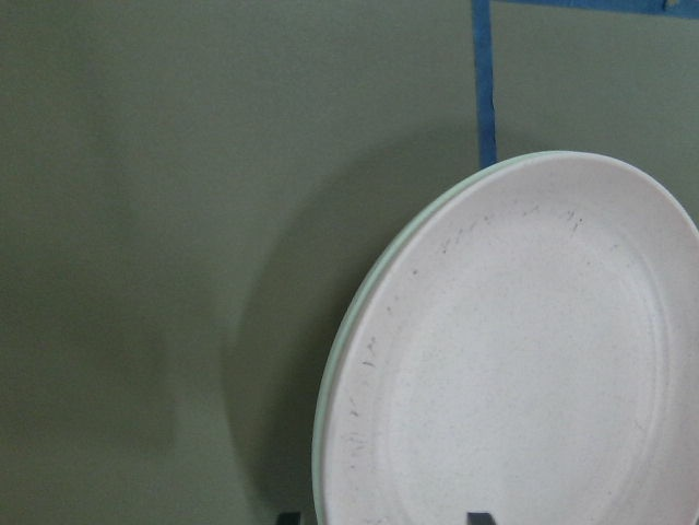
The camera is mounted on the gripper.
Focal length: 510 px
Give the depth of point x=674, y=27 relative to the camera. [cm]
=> 26.9 centimetres
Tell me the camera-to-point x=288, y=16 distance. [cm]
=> 18.5 centimetres
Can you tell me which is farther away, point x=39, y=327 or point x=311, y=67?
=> point x=311, y=67
